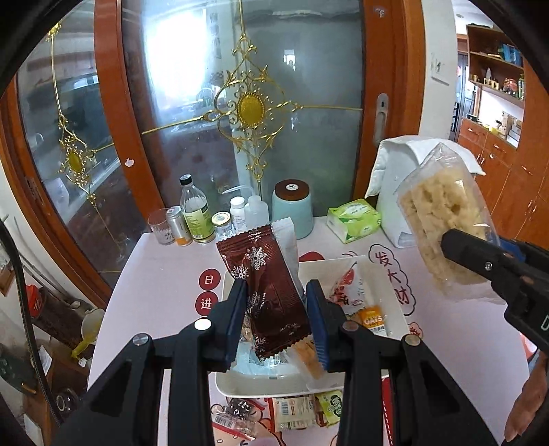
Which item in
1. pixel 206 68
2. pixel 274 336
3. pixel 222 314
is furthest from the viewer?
pixel 206 68

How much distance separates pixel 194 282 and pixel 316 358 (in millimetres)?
340

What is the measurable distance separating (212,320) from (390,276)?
50.1 cm

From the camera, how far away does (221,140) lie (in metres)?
0.499

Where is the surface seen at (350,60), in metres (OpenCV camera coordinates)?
(0.195, -0.433, 0.374)

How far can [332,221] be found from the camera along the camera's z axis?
1.876 ft

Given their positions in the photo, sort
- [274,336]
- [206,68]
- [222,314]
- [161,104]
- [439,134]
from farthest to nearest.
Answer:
[439,134]
[161,104]
[206,68]
[274,336]
[222,314]

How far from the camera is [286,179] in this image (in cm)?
54.8

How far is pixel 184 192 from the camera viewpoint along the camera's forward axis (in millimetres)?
491

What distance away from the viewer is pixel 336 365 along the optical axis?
0.064 m

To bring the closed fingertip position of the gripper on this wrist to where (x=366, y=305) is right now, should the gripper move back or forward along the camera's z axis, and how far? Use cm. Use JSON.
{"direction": "forward", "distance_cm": 27.9}

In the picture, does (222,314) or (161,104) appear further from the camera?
(161,104)

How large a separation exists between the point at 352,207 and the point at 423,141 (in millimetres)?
269

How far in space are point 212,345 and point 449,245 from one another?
0.450 feet

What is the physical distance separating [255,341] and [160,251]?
56.7 centimetres

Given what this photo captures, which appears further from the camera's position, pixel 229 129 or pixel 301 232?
pixel 301 232

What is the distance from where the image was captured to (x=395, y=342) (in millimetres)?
66

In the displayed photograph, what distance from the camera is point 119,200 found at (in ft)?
1.990

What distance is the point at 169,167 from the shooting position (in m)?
0.529

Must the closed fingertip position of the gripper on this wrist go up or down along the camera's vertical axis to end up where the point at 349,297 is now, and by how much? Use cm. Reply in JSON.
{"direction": "down", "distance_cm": 8.2}

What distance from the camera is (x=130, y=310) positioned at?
1.379 ft

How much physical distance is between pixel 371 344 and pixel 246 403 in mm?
331

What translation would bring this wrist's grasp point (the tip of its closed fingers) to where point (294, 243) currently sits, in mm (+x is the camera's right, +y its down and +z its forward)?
(15, -27, 8)

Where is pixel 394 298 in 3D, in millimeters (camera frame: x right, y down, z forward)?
(223, 121, 328)

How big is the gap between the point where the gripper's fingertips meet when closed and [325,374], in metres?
0.240

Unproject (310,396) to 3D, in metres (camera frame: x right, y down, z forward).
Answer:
(0.064, 0.277, 0.274)

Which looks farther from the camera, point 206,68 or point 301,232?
point 301,232
